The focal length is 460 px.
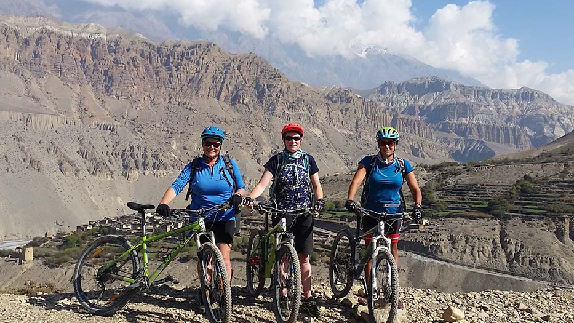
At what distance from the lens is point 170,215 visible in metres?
6.69

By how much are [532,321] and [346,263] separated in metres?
2.93

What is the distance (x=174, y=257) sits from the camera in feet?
22.3

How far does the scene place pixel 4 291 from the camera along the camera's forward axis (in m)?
9.76

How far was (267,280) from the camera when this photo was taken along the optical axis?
952 centimetres

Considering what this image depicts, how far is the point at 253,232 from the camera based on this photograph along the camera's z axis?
25.8ft

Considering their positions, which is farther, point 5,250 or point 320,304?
point 5,250

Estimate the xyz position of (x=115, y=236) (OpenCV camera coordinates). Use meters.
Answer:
(-2.76, 1.21, 7.45)

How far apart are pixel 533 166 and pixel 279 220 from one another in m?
80.8

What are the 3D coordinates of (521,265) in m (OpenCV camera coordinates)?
(22.74, 10.08, 44.46)

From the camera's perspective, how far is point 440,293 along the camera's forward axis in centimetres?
959

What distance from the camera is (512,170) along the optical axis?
75.7m

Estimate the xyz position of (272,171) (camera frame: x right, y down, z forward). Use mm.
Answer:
(-218, 146, 6745)

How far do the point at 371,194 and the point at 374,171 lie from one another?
336mm

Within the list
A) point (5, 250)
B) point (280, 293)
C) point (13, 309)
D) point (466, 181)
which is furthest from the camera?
point (466, 181)

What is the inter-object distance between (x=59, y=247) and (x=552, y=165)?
7406 centimetres

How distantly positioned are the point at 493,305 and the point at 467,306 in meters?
0.46

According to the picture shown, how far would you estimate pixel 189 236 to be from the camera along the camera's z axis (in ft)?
22.0

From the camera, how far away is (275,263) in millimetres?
6447

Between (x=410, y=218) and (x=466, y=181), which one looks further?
(x=466, y=181)

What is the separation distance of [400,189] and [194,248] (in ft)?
10.6

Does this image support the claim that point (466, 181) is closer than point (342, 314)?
No

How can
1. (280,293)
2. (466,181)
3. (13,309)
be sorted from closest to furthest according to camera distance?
1. (280,293)
2. (13,309)
3. (466,181)
